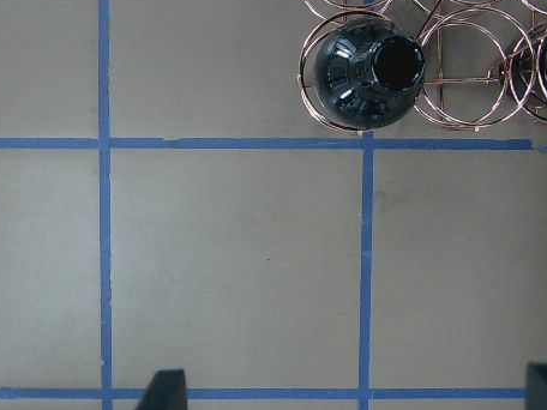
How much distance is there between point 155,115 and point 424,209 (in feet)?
0.865

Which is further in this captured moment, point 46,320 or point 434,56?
point 46,320

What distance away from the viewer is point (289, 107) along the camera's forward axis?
1.661 ft

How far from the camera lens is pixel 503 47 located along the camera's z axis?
1.596ft

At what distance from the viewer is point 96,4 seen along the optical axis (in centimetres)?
50.5

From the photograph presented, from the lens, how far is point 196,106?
51.2 centimetres

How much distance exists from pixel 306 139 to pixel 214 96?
0.307 feet

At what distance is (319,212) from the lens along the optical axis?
1.697ft

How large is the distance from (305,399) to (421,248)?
182mm

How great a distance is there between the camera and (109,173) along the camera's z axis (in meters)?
0.525

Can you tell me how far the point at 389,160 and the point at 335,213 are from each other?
0.071 m

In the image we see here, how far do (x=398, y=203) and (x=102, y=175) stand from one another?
276 millimetres

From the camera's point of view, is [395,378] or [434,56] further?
[395,378]

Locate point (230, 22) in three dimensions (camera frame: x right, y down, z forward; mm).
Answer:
(-39, -167, 500)

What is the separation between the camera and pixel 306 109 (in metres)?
0.506

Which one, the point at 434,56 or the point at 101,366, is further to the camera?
the point at 101,366

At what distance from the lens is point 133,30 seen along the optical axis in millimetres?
507

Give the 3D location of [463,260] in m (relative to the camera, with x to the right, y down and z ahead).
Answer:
(0.179, 0.053, 0.514)

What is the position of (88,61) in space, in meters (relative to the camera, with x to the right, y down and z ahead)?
(-0.169, -0.131, 0.513)

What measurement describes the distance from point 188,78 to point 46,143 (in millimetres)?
145

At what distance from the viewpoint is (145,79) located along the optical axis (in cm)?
51.2
